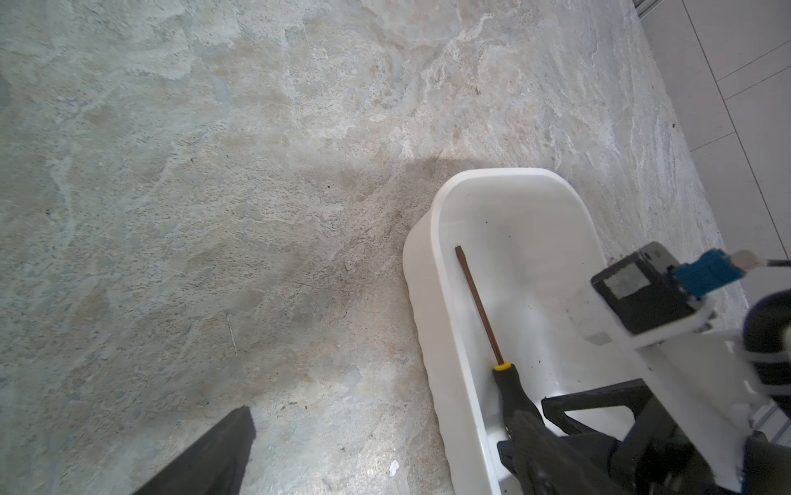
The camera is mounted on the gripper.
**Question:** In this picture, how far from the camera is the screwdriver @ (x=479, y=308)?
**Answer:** 24.7 centimeters

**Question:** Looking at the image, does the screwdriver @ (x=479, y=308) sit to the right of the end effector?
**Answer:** Yes

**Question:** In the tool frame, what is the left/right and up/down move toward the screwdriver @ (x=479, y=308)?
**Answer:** Right: 8.0 centimeters, down: 6.7 centimeters

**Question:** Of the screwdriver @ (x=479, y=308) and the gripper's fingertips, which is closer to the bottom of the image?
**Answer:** The gripper's fingertips

